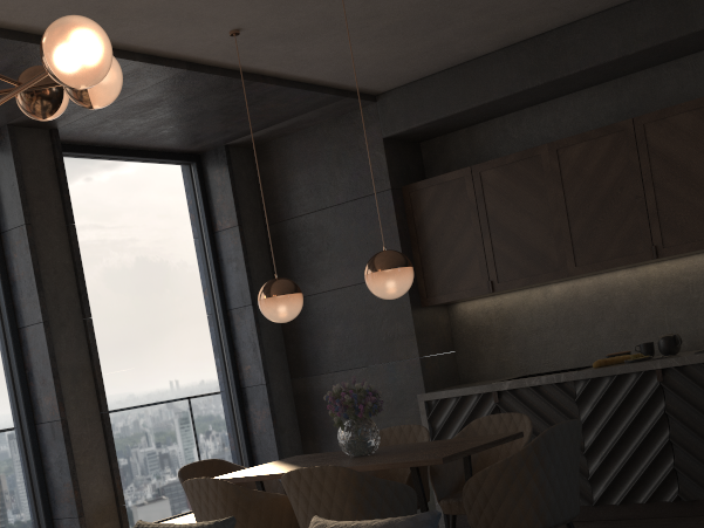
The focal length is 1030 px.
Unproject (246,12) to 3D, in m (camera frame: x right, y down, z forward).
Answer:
(-0.53, -1.24, 5.37)

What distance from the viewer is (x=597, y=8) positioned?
21.1 feet

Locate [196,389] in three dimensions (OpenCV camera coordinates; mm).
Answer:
(-1141, 913, 7496)

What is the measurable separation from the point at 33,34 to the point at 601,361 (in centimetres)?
381

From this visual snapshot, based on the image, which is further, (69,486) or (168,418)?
(168,418)

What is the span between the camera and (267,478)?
5018mm

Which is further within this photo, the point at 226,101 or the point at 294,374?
the point at 294,374

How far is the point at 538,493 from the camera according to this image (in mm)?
4361

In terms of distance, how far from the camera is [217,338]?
7785 millimetres

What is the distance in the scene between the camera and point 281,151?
7.95 metres

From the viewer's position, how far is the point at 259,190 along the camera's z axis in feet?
26.5

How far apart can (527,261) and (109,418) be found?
2907mm

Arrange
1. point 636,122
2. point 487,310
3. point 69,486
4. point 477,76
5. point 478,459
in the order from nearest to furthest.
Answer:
1. point 478,459
2. point 69,486
3. point 636,122
4. point 477,76
5. point 487,310

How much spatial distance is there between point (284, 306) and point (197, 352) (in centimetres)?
240

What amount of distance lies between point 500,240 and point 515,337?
764mm

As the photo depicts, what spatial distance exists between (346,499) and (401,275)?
1194 mm

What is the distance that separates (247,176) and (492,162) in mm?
1975

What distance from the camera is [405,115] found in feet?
24.0

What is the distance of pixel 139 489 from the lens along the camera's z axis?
6.87 meters

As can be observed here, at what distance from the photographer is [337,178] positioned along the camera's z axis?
766 centimetres

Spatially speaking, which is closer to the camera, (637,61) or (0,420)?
(0,420)

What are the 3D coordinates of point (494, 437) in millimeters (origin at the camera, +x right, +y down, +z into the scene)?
(694, 838, 4981)

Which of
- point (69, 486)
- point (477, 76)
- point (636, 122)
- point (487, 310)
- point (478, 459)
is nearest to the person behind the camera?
point (478, 459)
